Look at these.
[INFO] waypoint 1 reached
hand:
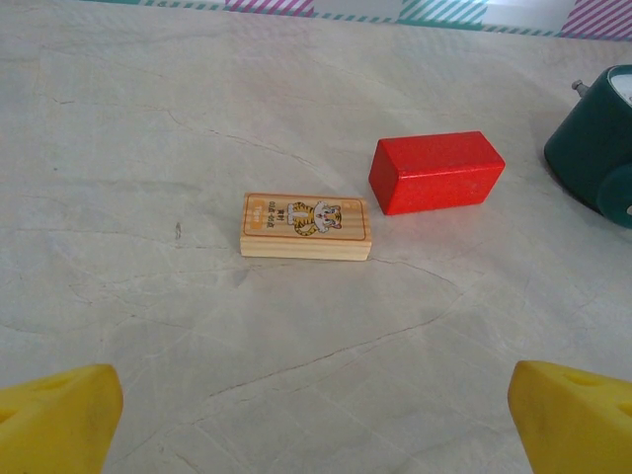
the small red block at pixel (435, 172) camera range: 189 mm
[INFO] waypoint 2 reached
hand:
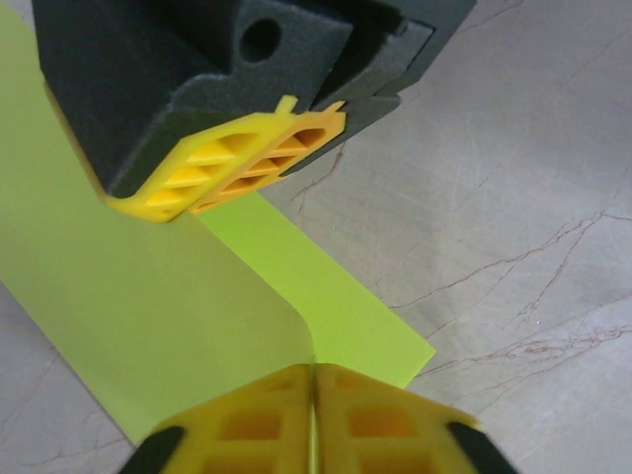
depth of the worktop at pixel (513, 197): 131 mm
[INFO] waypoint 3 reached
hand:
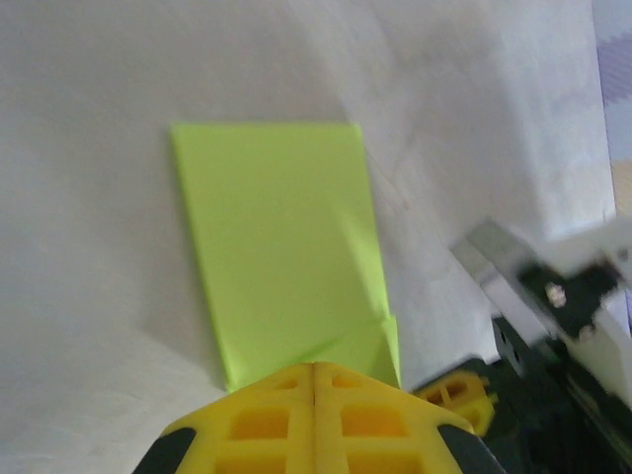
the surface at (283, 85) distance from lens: 163 mm
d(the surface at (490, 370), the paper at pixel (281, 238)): 114 mm
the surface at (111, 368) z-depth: 114 mm
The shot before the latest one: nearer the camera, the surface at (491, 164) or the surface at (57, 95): the surface at (57, 95)
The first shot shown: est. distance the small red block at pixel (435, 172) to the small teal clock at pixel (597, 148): 93 mm
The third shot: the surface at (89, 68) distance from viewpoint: 115 mm
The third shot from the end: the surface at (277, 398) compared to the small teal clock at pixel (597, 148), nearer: the surface at (277, 398)
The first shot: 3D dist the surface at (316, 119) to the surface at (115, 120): 127 mm
